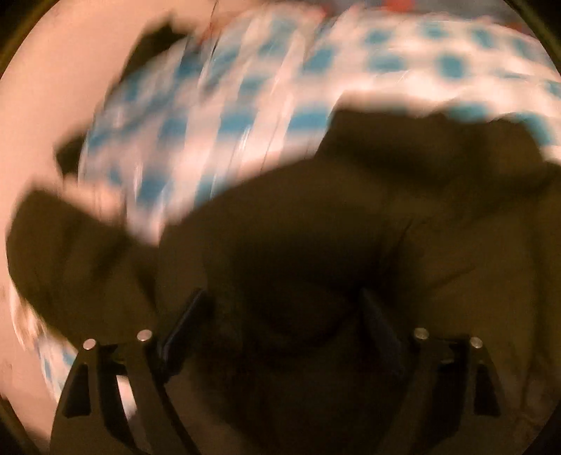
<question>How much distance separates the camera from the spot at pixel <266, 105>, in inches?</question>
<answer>about 11.4in</answer>
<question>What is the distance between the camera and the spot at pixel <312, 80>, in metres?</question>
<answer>about 0.267m</answer>
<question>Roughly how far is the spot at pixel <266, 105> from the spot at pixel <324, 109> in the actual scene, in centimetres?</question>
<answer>about 9.3cm</answer>
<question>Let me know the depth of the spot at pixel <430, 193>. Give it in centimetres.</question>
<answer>about 13.4cm</answer>
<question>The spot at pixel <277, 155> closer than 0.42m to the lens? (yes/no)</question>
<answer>yes</answer>
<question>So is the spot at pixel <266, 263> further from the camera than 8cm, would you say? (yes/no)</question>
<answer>yes</answer>
